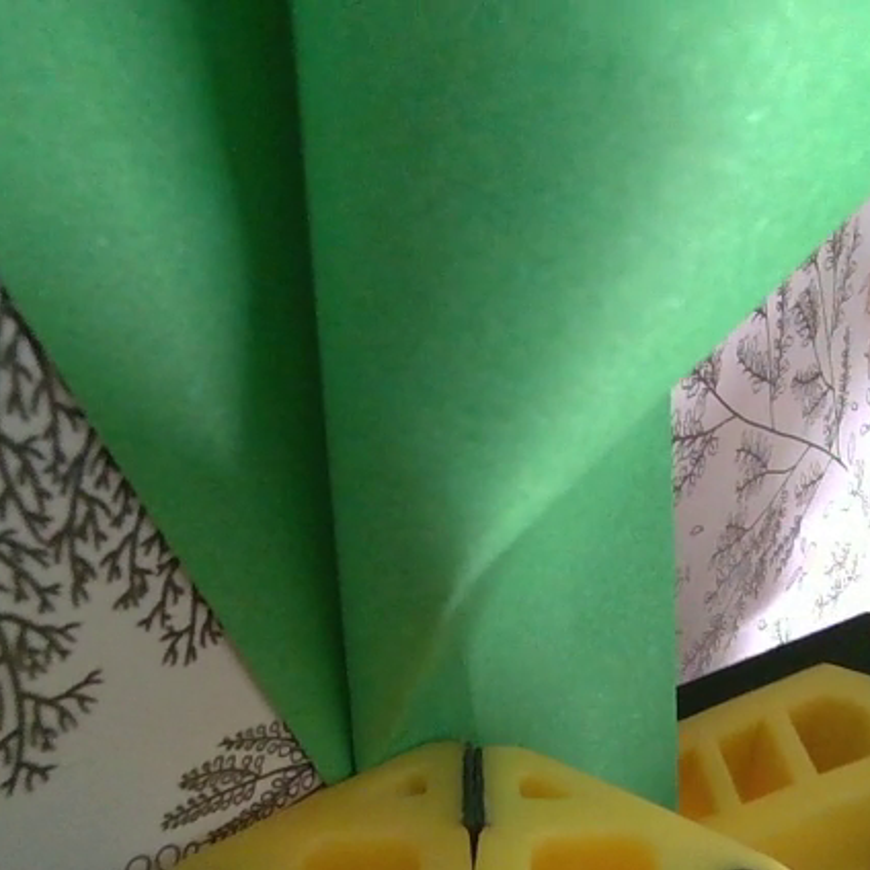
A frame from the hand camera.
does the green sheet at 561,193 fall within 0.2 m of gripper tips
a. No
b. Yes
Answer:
b. Yes
